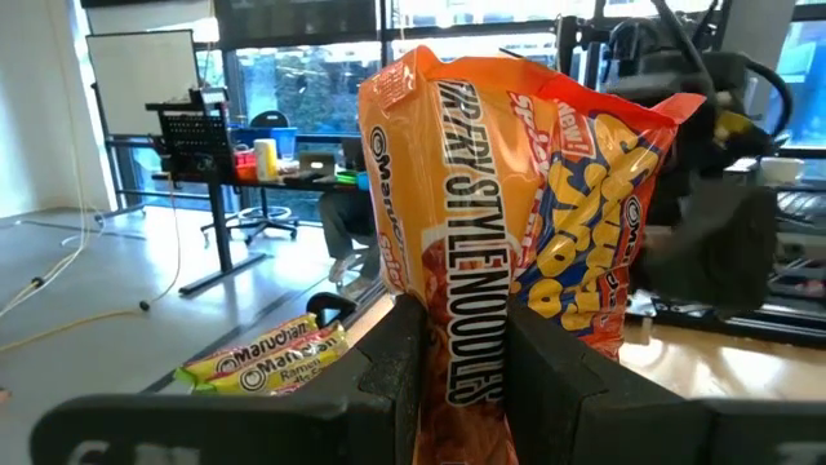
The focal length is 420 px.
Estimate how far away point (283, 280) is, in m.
2.955
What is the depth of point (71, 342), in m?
2.177
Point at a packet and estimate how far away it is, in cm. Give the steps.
Position in the image: (230, 359)
Edge pixels: (180, 380), (315, 323)
Apparent span = sqrt((315 - 180)**2 + (380 - 323)**2) = 147 px
True span ~ 12.8 cm
Depth = focal length * true span / apparent span = 420 * 12.8 / 147 = 36.6 cm
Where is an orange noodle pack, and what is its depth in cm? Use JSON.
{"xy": [514, 156], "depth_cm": 9.5}
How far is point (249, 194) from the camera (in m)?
4.155
